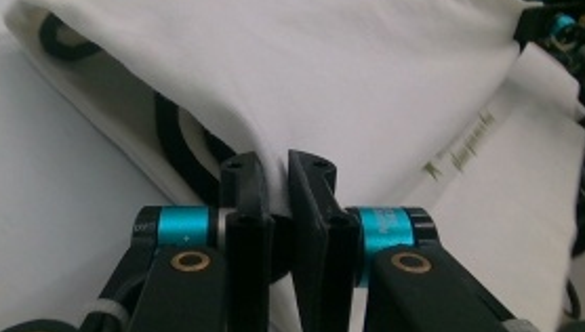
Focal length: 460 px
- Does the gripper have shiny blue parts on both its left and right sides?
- Yes, there is a shiny blue part on each side.
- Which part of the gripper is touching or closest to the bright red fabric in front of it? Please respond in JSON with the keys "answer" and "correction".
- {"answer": "The tips of the jaws", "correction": "The fabric is white, not bright red."}
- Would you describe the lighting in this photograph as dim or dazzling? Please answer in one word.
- Dim
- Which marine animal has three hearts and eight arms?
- The octopus
- Measure the straight-line distance from pixel [394, 196] to the spot at [171, 139]. Reply in plain English.
- I get 10.1 centimeters.
- Depth reading at the spot at [171, 139]? Reply in plain English.
- Roughly 15.4 centimeters.
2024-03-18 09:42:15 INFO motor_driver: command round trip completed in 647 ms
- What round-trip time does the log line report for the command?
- 647 ms
- How far is pixel [394, 196] from me, looking through this camera? Reply in plain English.
- I'd estimate 20.4 centimeters.
